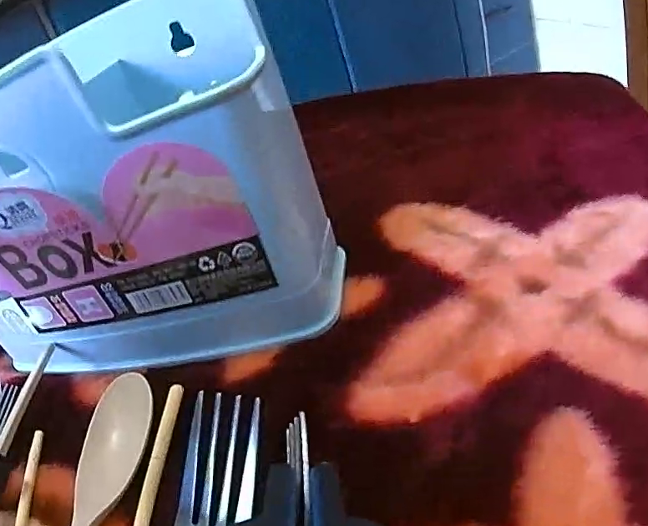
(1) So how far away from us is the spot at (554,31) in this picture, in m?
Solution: That's 1.294 m.
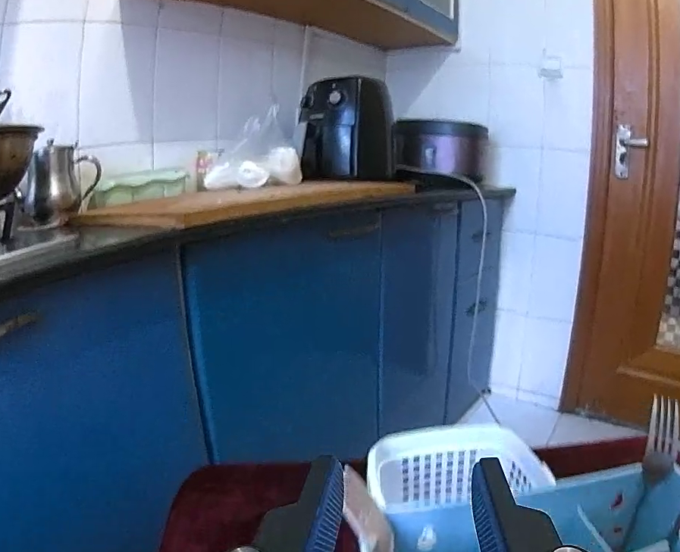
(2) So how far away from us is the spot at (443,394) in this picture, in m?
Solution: That's 1.358 m.
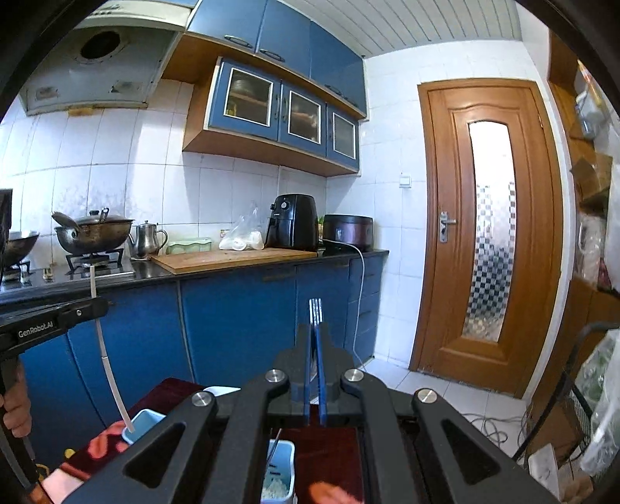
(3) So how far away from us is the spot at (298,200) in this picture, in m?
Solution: That's 1.145 m.
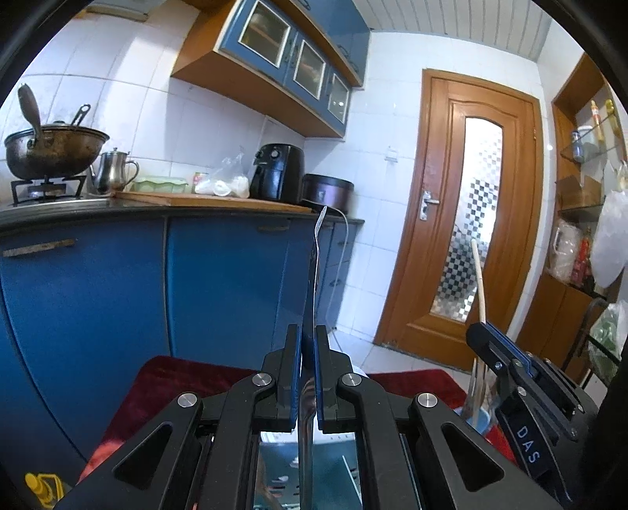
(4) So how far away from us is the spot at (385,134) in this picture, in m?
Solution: That's 1.331 m.
